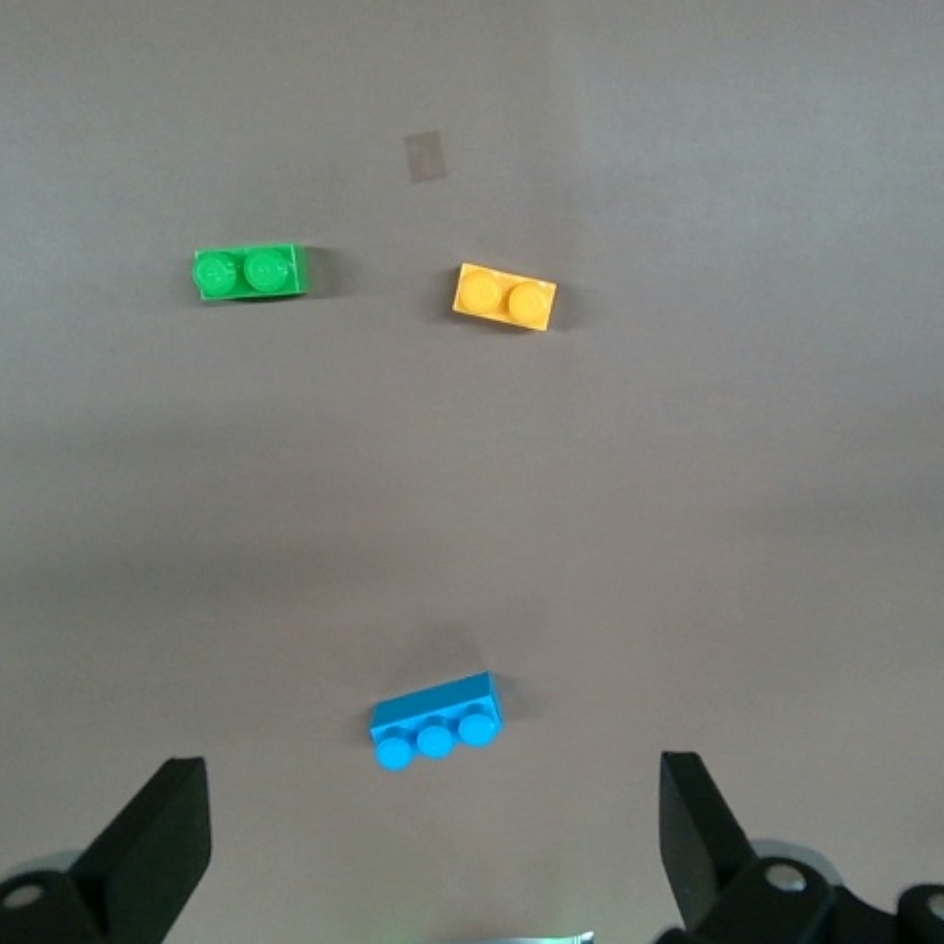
Input: If someone pokes the left side of the blue brick @ (435,720) from the camera's perspective, does it slide farther or closer with respect to the green brick @ (246,272)?
Output: farther
Input: If you nudge a selection box from the blue brick @ (435,720) to the green brick @ (246,272) on this image using arrow keys, do you press left or right?
Output: left
Input: Which of the green brick @ (246,272) or the blue brick @ (435,720) survives longer if the picture is cropped upward from its bottom?
Output: the green brick
